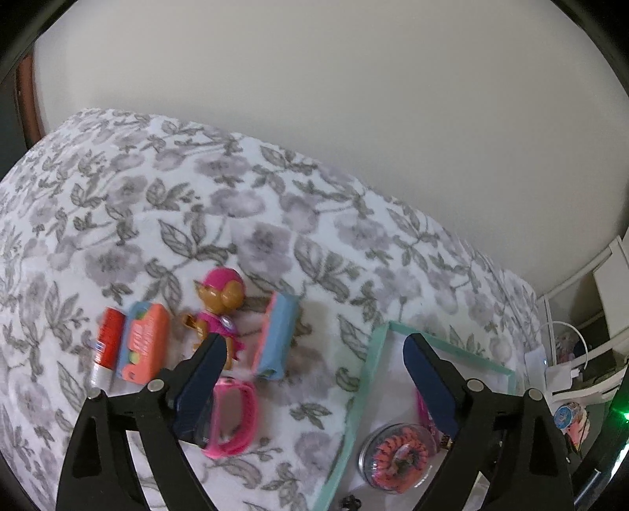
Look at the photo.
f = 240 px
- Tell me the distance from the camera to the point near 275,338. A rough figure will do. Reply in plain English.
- The range from the camera to the point near 275,338 is 17 centimetres.
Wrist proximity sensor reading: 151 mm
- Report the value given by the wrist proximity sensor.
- The wrist proximity sensor reads 151 mm.
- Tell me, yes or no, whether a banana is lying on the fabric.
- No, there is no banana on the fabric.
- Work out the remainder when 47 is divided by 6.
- The remainder is 5.
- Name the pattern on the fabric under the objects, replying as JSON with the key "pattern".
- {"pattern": "floral"}
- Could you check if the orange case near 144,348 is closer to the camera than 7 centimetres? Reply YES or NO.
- NO
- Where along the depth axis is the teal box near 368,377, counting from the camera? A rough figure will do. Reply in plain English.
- From the viewpoint of this photo, the teal box near 368,377 is 18 centimetres away.
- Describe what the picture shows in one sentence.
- A robot gripper's dark jaws reach over a surface covered in floral fabric, where a toy figurine, several colorful small items and a teal-edged tray are laid out near a plain wall.
